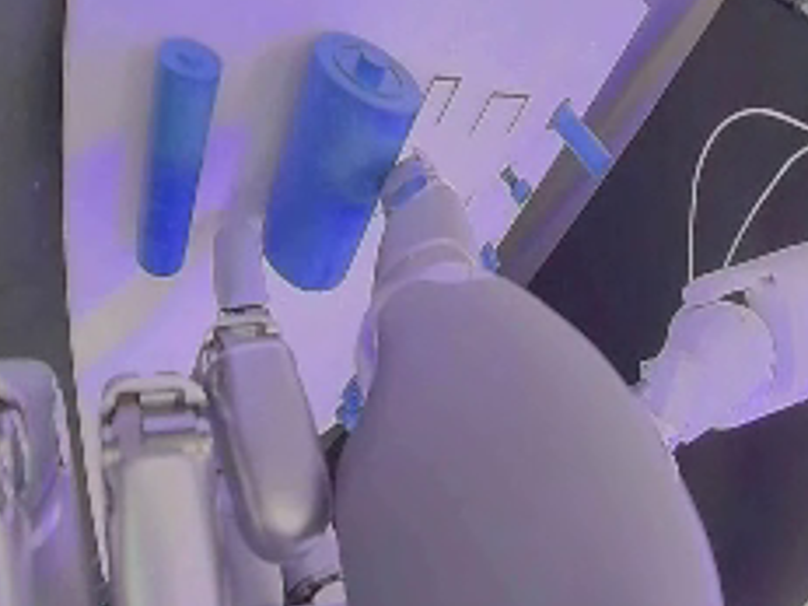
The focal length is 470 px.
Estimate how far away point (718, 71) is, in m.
0.547
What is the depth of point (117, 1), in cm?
7.7
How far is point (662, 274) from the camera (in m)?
0.668
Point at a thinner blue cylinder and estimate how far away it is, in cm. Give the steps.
Position in the image: (180, 152)
Edge pixels: (162, 276), (191, 39)
Size in pixels = √((191 − 162)² + (276 − 39)²) = 239 px
Physical size ≈ 5.0 cm
Depth = focal length × physical size / size in pixels = 470 × 5.0 / 239 = 9.8 cm
